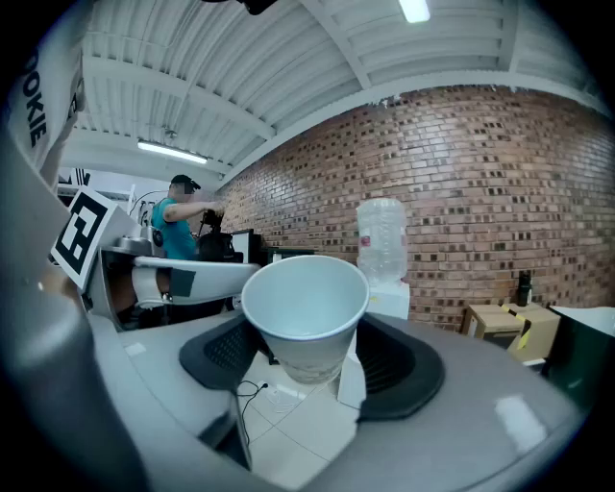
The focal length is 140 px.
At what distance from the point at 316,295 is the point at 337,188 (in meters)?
1.22

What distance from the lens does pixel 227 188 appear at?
263.0 centimetres

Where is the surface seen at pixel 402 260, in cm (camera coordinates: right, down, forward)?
(44.8, 8.2, 61.5)

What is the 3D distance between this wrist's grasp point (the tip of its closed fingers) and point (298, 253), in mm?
1020

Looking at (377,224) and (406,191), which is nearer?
(377,224)

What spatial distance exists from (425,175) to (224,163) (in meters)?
3.43

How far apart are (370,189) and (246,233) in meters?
1.12

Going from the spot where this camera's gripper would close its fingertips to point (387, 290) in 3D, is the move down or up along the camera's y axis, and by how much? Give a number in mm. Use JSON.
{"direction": "down", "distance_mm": 164}

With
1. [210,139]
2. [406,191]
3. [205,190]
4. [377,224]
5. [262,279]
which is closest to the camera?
[262,279]

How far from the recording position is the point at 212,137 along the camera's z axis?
1841 mm

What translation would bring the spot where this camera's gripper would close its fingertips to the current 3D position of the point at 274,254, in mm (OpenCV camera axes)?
(-248, 28, 976)

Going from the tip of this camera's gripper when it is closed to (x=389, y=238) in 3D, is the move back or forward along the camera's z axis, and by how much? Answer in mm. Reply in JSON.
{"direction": "forward", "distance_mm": 512}

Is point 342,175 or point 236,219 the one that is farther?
point 236,219

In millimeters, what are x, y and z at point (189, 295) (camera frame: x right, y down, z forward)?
(-84, 37, 83)

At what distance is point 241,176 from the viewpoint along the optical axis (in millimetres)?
2270

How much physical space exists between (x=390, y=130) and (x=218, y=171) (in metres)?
3.18

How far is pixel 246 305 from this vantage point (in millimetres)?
71

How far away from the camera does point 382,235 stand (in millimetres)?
631

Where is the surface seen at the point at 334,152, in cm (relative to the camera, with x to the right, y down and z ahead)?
(25.0, -84.7, 120.2)

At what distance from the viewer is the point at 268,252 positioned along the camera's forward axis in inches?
41.66

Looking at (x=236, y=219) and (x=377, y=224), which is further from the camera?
(x=236, y=219)

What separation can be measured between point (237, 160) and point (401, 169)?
2792 mm

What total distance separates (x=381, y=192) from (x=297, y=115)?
1601 mm

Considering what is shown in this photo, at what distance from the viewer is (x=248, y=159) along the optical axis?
7.096 ft

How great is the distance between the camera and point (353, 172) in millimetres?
1100

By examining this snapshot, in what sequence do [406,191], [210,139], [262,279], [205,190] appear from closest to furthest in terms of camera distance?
[262,279] → [406,191] → [210,139] → [205,190]

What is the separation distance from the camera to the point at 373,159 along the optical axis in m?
0.99
